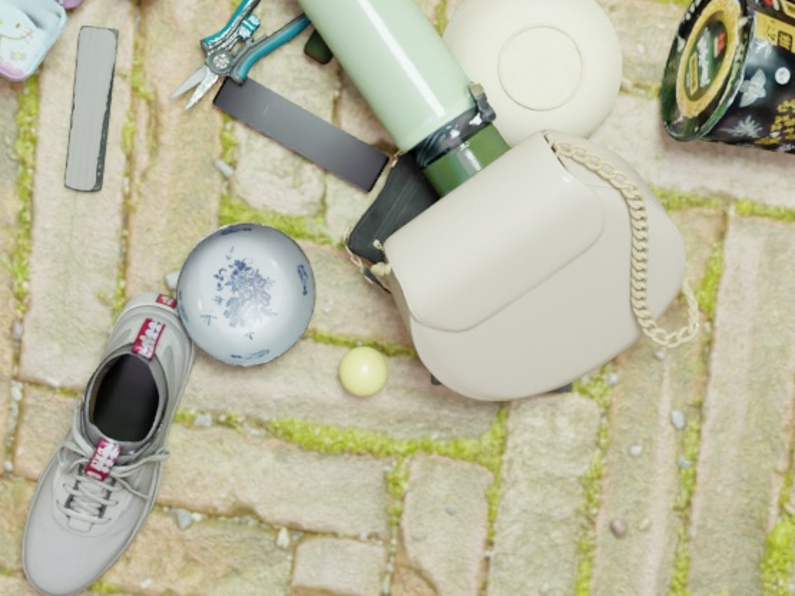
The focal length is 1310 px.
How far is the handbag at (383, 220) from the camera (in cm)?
105.8
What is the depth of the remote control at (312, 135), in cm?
107.9
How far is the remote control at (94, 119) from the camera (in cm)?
108.5
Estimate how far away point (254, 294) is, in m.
1.044
